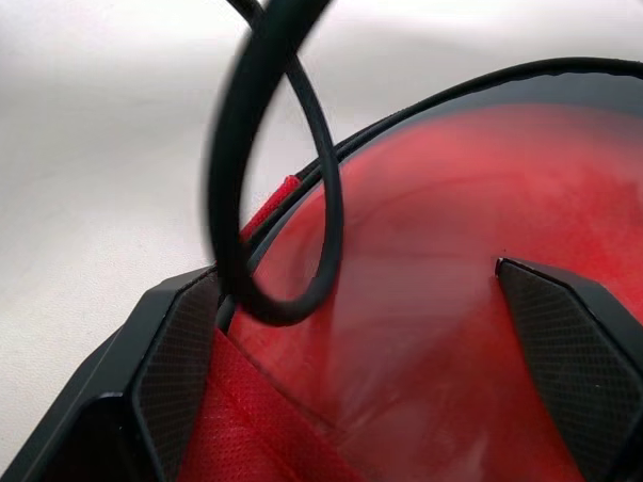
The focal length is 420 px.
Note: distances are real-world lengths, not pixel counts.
Query: From the spot at pixel (613, 444), how far is the spot at pixel (633, 436)?
Result: 0.4 cm
Query: Is the spot at pixel (553, 289) at less than 6 cm from the camera? Answer yes or no.
Result: no
Query: Out of the spot at pixel (173, 364) and the spot at pixel (562, 224), which one is the farther away?
Result: the spot at pixel (562, 224)
Query: I need the actual distance from the spot at pixel (553, 289) to the spot at pixel (562, 224), not the on-screen one.
Result: 4.2 cm
Query: Looking at this photo, what's the depth of the spot at pixel (195, 343)?
Result: 8.0 cm
Query: The spot at pixel (633, 436) or the spot at pixel (421, 192), farther from camera?
Result: the spot at pixel (421, 192)
Query: Guess how far the spot at pixel (613, 444) is from the lens.
Result: 6.4 cm
